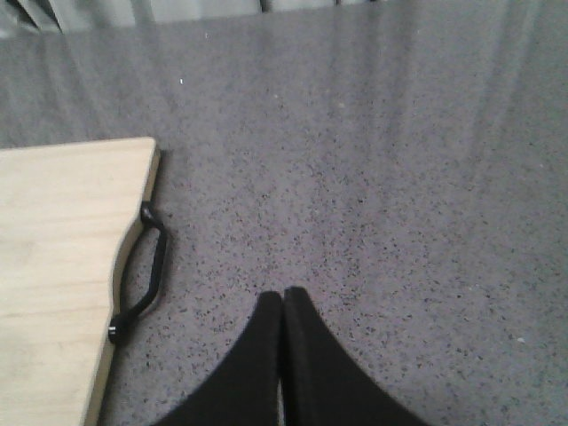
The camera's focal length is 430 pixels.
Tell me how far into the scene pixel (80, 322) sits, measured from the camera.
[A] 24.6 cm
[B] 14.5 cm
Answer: A
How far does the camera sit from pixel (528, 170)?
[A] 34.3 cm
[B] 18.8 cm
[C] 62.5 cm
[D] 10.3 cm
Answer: A
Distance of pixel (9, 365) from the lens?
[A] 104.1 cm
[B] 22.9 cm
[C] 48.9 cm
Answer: B
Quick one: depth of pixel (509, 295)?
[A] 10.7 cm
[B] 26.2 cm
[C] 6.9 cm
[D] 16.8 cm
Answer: B
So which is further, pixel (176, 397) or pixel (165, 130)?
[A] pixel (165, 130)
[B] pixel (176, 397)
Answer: A
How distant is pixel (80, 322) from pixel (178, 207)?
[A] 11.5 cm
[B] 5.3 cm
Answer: A
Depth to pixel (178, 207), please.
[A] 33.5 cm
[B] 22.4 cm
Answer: A
